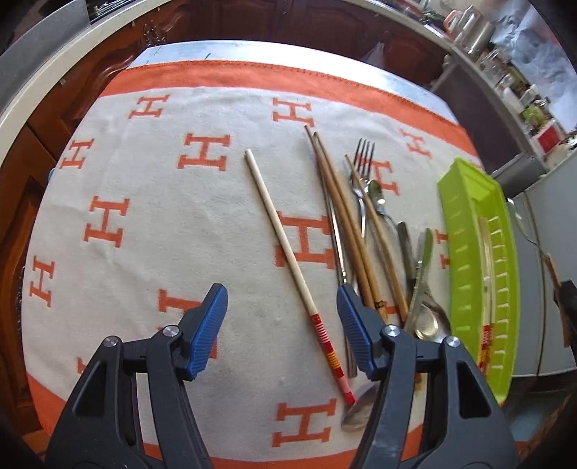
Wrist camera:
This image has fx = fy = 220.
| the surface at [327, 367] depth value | 14 cm. |
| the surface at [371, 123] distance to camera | 25 cm. |
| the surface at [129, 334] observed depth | 12 cm. |
